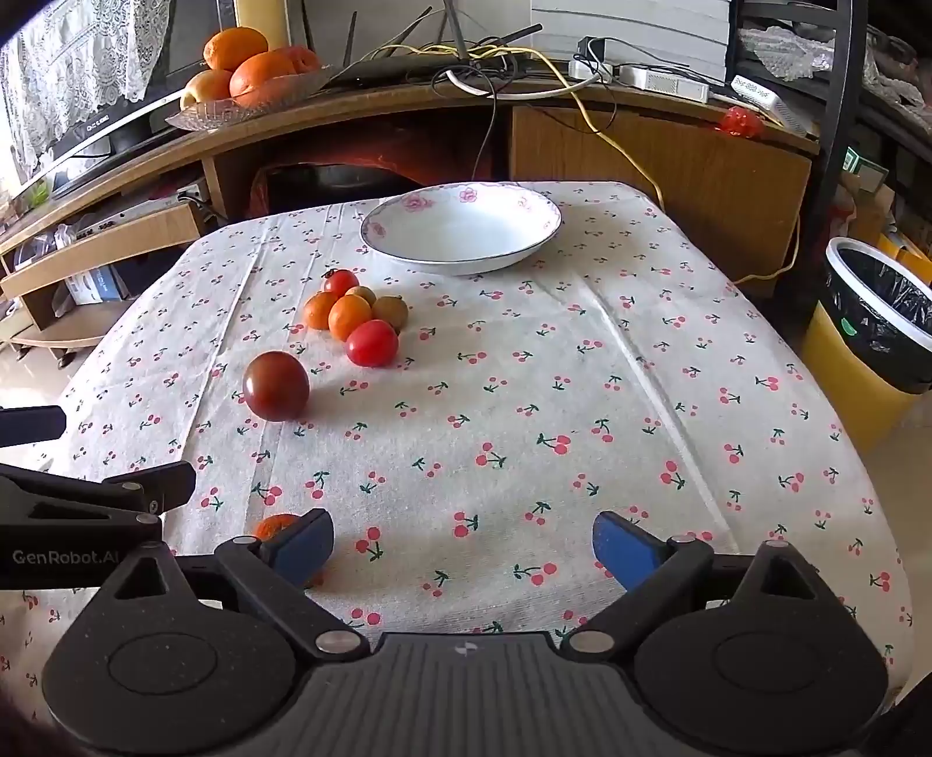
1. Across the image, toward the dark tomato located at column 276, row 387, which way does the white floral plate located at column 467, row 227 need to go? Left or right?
Left
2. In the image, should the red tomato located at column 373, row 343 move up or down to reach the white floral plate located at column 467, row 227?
Up
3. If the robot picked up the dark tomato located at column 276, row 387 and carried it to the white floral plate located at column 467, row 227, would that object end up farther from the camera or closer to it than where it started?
Farther
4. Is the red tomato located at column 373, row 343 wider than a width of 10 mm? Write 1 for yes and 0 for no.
1
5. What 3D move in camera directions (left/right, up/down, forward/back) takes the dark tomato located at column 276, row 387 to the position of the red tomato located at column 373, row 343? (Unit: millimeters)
Right 46 mm, up 29 mm, forward 40 mm
